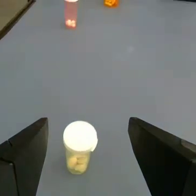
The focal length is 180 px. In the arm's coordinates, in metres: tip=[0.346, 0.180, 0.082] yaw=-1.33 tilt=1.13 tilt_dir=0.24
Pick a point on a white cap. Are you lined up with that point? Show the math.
White cap: pixel (80, 143)
Where the gripper would land if lowered straight down: (90, 151)
Offset right in the image ≈ -0.007 m
Offset up in the image ≈ 0.004 m
Image right, in the arm's axes = (cos(yaw), sin(yaw)) = (cos(-1.33), sin(-1.33)) = (0.238, -0.971)
Image up, in the arm's axes = (-sin(yaw), cos(yaw)) = (0.971, 0.238)
Move = offset right * image right + offset up * image up = -0.007 * (0.238, -0.971) + 0.004 * (0.971, 0.238) = (0.002, 0.008) m
New position = tip + move = (0.346, 0.180) + (0.002, 0.008) = (0.348, 0.188) m
Length of the move = sqrt(0.002^2 + 0.008^2) = 0.008 m
Lined up (within 0.02 m)? 0.008 < 0.02, so yes
